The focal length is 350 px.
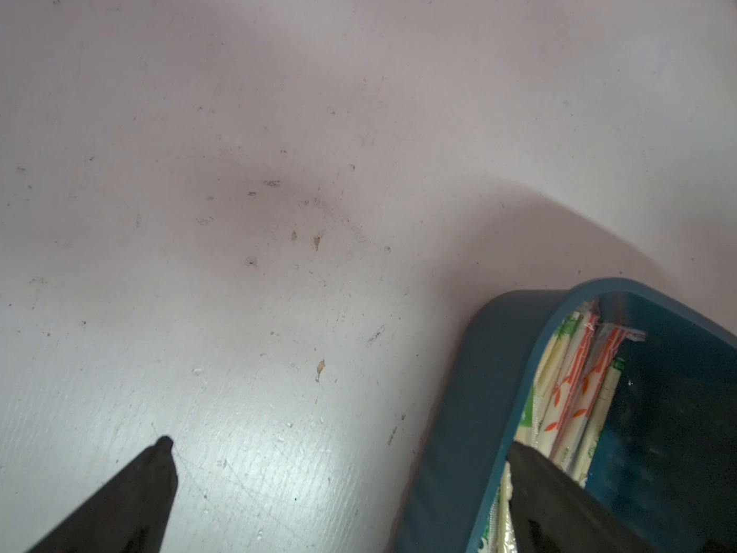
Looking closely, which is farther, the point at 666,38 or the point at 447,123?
the point at 666,38

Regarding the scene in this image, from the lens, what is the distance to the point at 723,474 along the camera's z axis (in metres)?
0.216

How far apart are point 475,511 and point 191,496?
0.420ft

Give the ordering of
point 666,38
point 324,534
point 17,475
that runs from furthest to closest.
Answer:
point 666,38 > point 324,534 > point 17,475

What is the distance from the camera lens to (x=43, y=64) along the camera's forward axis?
0.134 m

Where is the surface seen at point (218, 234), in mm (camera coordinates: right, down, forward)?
(-72, -19, 161)

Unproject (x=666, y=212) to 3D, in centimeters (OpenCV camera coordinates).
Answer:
(20.3, -4.2, 26.3)

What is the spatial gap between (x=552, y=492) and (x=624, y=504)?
0.760ft

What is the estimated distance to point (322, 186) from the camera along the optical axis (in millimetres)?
178

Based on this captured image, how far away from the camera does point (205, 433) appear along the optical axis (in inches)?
6.45

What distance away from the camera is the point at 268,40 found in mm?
166

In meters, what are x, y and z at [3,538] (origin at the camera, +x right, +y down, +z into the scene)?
(-0.155, 0.105, 0.137)

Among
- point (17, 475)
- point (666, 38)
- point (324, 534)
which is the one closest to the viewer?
point (17, 475)

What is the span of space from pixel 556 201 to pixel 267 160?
0.176 metres

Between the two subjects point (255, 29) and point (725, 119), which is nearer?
point (255, 29)

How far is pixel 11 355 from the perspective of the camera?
0.135 m

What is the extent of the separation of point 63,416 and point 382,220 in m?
0.171

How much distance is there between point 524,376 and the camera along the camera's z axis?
0.497ft

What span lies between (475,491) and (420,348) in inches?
2.75

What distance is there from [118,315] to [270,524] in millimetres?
122

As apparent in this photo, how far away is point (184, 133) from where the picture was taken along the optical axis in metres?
0.154

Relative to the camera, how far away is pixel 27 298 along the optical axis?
136 mm

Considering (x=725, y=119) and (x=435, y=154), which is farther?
(x=725, y=119)
